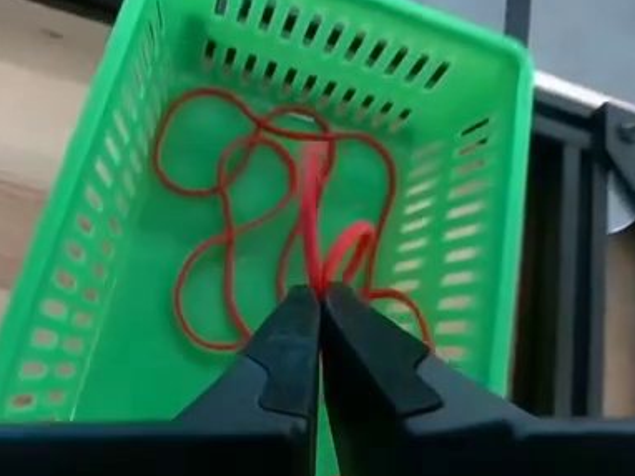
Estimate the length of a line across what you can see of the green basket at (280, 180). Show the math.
Real size ≈ 11.5 cm
Opposite edges: (63, 161), (511, 335)
Size in the image = √((511 - 63)² + (335 - 161)²) = 481 px
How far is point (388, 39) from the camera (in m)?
0.159
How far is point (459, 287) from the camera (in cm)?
15.1
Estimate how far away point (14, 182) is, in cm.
17.0
